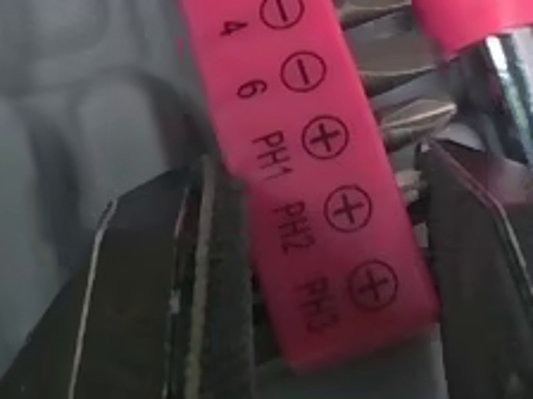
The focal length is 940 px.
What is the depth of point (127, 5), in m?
0.116
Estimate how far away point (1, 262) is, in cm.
10.5
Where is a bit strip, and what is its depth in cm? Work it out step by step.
Position in the image: (272, 53)
Endpoints: (226, 164), (374, 119)
Size in pixels = √((374 − 226)² + (164 − 119)²) = 155 px
Physical size ≈ 1.6 cm
Depth = focal length × physical size / size in pixels = 940 × 1.6 / 155 = 9.7 cm
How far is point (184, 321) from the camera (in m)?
0.070
